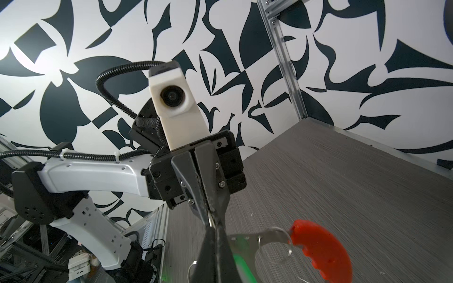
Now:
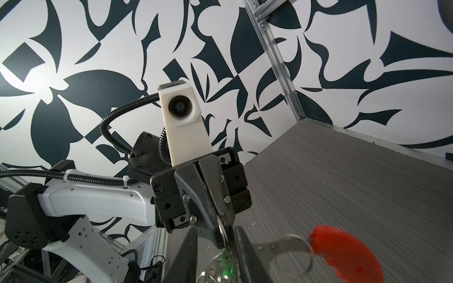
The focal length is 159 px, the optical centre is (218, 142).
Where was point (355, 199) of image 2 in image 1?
[349, 197]
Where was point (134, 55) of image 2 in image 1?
[144, 44]
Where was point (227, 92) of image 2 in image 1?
[233, 87]
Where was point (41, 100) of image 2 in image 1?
[51, 83]
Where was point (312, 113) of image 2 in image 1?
[314, 113]
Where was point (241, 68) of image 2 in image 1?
[248, 63]
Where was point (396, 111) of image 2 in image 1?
[395, 116]
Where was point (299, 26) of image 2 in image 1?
[309, 26]
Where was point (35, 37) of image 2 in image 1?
[47, 19]
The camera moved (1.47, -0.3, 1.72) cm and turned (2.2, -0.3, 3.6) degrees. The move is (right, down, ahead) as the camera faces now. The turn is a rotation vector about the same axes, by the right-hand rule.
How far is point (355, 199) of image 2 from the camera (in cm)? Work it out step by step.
Match in image 1: (349, 197)
Lens distortion: small
With the camera's turn undone = (349, 197) rotated by (-2.2, 0.3, -3.6) degrees = (356, 196)
Shift in y = 196 - 199 = -3 px, too small to triangulate
Estimated depth ~ 34.4 cm
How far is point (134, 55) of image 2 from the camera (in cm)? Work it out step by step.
Match in image 1: (144, 44)
Lens distortion: small, but non-square pixels can throw off triangulation
Estimated depth ~ 51.6 cm
